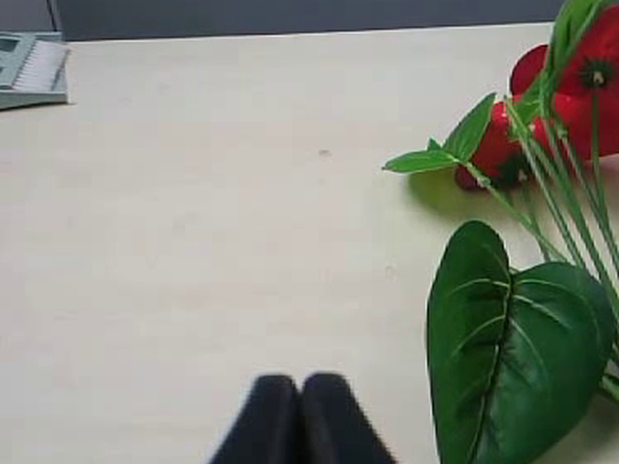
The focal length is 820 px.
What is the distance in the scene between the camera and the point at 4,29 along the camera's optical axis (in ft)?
2.931

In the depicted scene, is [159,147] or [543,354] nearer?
[543,354]

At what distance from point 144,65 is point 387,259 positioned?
29.7cm

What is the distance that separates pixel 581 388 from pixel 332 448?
24.2 centimetres

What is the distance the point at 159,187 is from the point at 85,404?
0.167m

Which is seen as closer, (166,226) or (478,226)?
(478,226)

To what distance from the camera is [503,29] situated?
652 millimetres

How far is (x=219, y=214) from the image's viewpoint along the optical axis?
1.497ft

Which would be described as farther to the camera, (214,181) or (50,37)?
(50,37)

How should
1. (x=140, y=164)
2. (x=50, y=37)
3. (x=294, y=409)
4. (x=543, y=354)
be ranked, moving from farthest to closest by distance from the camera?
(x=50, y=37), (x=140, y=164), (x=543, y=354), (x=294, y=409)

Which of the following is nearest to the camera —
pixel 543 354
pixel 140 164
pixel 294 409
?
pixel 294 409

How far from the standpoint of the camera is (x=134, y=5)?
2.793 feet

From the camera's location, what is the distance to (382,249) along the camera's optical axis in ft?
1.399

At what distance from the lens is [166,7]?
850 mm

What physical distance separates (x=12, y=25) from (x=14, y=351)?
0.625m

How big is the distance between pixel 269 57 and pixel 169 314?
29.4 cm

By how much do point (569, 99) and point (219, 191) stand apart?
0.200 meters

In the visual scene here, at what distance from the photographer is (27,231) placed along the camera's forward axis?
450mm

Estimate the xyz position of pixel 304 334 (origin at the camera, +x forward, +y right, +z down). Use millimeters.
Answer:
(377, -2, 47)

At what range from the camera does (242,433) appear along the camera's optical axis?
0.097m

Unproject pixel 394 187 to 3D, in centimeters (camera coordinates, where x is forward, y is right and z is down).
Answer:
(47.2, 4.9, -2.5)

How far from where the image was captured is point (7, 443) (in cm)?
33.1

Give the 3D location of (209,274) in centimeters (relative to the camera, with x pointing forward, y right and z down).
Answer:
(41.5, -5.1, 2.2)
